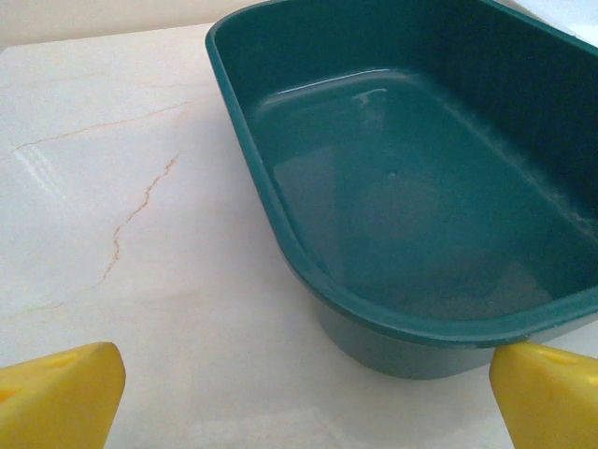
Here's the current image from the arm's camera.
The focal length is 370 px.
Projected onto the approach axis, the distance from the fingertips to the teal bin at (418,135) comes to 168 mm.
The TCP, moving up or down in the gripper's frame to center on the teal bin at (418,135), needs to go 21 mm up.
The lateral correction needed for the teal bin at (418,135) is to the right.
